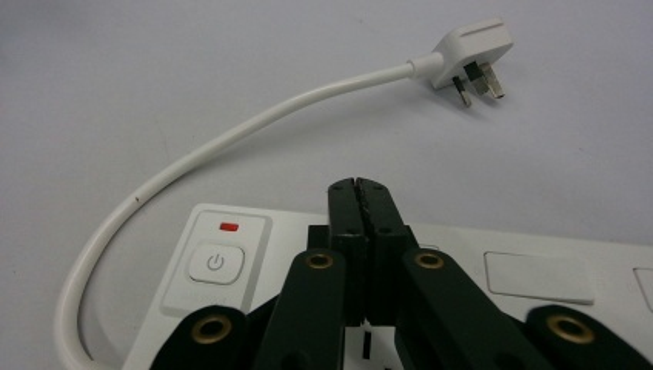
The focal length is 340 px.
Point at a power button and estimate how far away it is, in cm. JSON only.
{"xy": [216, 259], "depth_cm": 11.1}
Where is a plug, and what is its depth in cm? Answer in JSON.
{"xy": [472, 47], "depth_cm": 16.3}
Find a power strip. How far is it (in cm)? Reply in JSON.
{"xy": [239, 245], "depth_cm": 11.4}
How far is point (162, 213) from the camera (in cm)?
15.5
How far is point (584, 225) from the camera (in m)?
0.137
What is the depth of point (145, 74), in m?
0.222
